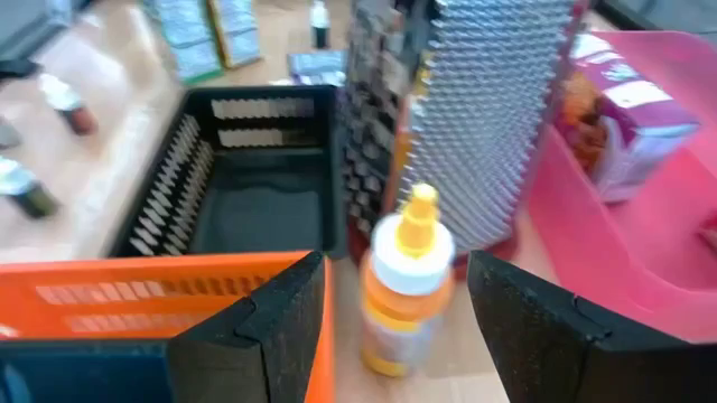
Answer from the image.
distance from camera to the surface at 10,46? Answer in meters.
0.412 m.

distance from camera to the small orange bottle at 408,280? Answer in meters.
0.126 m.

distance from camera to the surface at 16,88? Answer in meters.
0.359 m.

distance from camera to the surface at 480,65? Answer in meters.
0.138 m.

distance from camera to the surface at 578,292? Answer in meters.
0.206 m.

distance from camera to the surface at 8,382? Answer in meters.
0.035 m.

